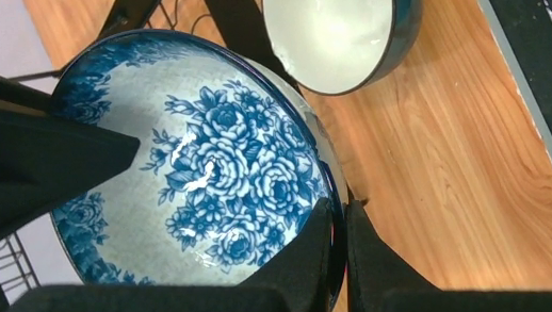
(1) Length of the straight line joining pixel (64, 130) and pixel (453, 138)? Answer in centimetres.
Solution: Approximately 25.3 centimetres.
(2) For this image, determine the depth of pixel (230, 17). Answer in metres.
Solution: Roughly 0.374 metres.
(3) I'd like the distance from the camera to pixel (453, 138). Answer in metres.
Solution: About 0.320 metres.
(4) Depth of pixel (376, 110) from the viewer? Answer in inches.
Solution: Depth: 14.3 inches.
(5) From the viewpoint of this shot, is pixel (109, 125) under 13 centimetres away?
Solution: No
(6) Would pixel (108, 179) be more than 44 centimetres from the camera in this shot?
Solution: No
